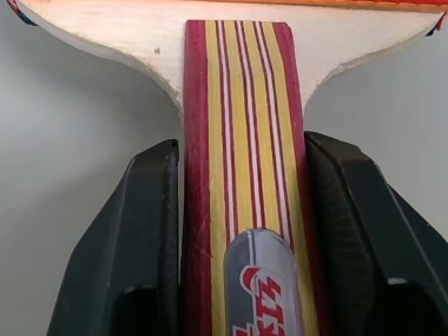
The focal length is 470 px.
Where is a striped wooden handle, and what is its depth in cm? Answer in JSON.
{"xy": [256, 320], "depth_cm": 6.7}
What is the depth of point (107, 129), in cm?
13.9
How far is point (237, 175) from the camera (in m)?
0.080
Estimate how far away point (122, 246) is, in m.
0.060
